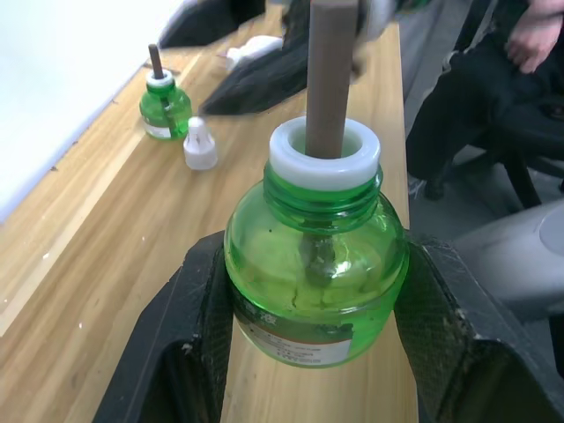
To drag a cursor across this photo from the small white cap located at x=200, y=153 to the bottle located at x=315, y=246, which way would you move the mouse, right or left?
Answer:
right
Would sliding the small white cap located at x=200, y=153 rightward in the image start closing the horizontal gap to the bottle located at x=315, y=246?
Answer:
yes
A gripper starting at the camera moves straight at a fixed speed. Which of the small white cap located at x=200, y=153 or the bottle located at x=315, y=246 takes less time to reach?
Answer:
the bottle
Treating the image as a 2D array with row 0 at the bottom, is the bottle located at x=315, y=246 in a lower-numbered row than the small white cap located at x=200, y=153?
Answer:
yes
